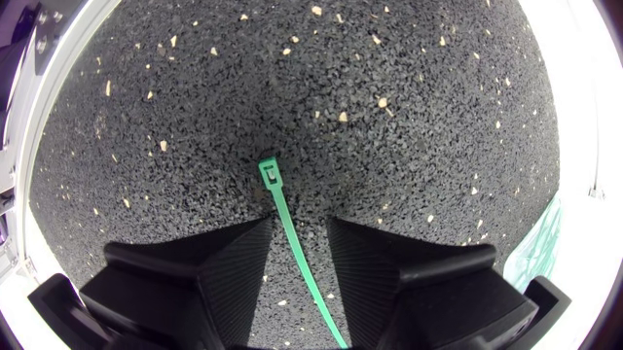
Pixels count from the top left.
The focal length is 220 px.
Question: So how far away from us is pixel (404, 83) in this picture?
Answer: 10.0 cm

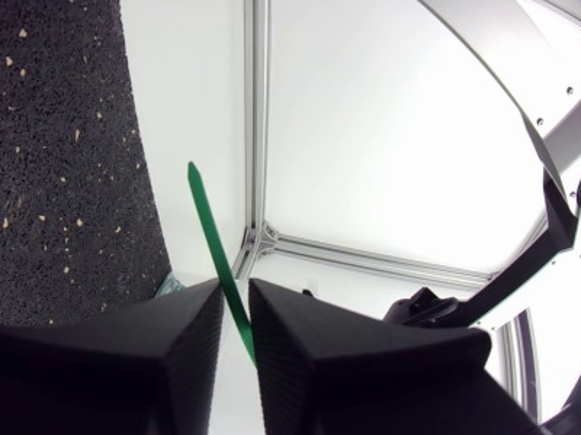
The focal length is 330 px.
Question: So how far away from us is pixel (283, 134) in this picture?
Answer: 67.5 cm

